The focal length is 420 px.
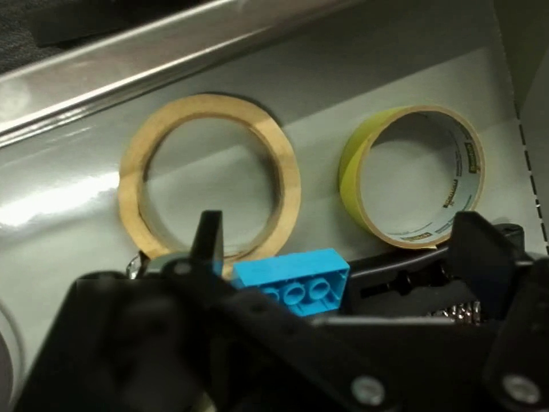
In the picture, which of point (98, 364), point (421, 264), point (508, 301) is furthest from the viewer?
point (421, 264)

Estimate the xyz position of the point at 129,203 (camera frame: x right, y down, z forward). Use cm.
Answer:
(-8.0, -0.1, 23.0)

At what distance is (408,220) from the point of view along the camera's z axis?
263 millimetres

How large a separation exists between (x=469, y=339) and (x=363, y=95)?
0.614 ft

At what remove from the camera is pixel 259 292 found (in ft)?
0.32

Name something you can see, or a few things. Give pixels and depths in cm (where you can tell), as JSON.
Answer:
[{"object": "tan ring", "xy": [289, 183]}, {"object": "yellow tape roll", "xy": [353, 171], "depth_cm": 23.1}, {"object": "block", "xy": [295, 269]}]

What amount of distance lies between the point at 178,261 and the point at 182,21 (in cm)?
12.0

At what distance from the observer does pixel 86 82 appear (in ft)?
0.59

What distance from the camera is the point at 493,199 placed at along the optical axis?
0.27 m

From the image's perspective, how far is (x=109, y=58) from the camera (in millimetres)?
180

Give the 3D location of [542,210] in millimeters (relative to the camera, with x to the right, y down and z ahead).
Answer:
(172, 3, 275)

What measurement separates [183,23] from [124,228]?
0.384 feet

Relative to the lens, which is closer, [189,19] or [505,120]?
[189,19]

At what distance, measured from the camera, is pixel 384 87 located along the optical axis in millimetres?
253

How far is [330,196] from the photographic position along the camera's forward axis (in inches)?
10.00

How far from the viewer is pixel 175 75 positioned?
196 millimetres

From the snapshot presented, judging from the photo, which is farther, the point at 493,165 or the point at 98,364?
the point at 493,165

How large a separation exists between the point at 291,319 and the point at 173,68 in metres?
0.14
